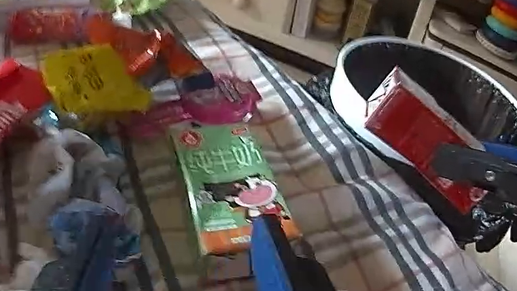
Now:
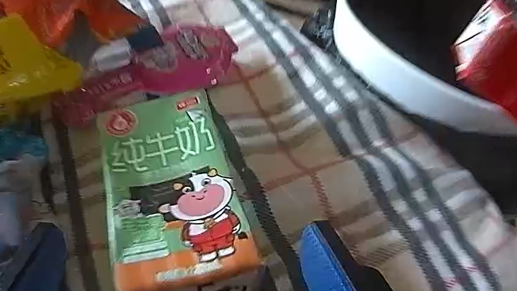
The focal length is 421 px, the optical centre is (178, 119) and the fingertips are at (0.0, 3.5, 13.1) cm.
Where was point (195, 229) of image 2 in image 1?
[253, 213]
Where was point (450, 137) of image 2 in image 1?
[417, 179]
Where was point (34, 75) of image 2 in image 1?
[120, 94]
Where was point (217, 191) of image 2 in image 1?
[266, 189]
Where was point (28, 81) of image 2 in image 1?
[116, 98]
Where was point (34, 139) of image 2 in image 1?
[108, 145]
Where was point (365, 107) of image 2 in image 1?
[355, 150]
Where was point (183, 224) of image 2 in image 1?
[244, 209]
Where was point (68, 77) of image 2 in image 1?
[142, 100]
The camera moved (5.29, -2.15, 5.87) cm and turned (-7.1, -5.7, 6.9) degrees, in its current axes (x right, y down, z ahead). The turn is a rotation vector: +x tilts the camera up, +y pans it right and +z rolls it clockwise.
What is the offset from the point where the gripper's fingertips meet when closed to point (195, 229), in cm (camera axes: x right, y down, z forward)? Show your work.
Match in image 1: (253, 213)
Lens distortion: small
Corrected for the turn = (253, 213) rotated by (7.1, 5.7, -6.9) degrees = (303, 149)
Shift in x = 303 - 195 = 108 px
Pixels from centre = 303 - 178 = 125 px
Depth = (focal length · move right - pixels from centre · move ahead) / shift = (421 · 5.29 - 125 · 5.87) / 108 = (2227.09 - 733.75) / 108 = 1493.34 / 108 = 13.8 cm
Right of the camera = (x - centre x) · depth / focal length = (195 - 178) · 13.8 / 421 = 0.6 cm
Down from the camera = (y - centre y) · depth / focal length = (229 - 119) · 13.8 / 421 = 3.6 cm
Offset = (right, down, depth) - fingertips = (0.6, 3.6, 13.8) - (0.0, 3.5, 13.1) = (0.6, 0.1, 0.7) cm
Would closing now pinch that exact spot? maybe
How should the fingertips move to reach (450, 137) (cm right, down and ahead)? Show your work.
Match in image 1: (417, 179)
Lens distortion: too large to triangulate
Depth by eye ≈ 18.1 cm
Right of the camera ≈ 13.8 cm
Down from the camera ≈ 0.9 cm
Offset = (right, down, depth) - fingertips = (13.8, 0.9, 18.1) - (0.0, 3.5, 13.1) = (13.8, -2.6, 5.0) cm
Would closing now pinch that exact spot? no
